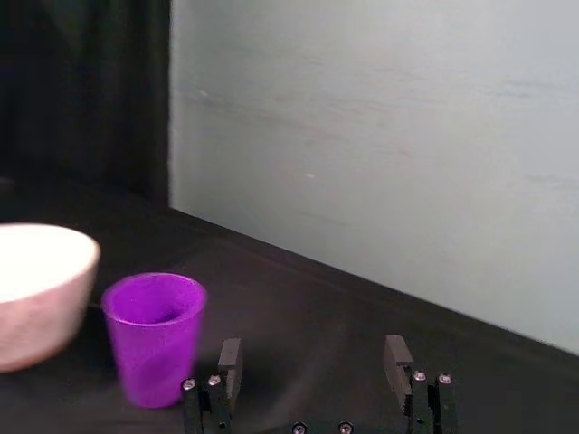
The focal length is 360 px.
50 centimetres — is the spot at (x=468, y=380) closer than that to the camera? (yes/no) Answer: Yes.
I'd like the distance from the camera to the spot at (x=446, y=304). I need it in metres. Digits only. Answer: 0.741
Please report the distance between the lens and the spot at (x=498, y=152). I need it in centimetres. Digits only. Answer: 62.6
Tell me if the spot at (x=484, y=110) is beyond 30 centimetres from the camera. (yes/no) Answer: Yes.
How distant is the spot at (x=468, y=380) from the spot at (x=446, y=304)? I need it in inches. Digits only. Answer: 17.4
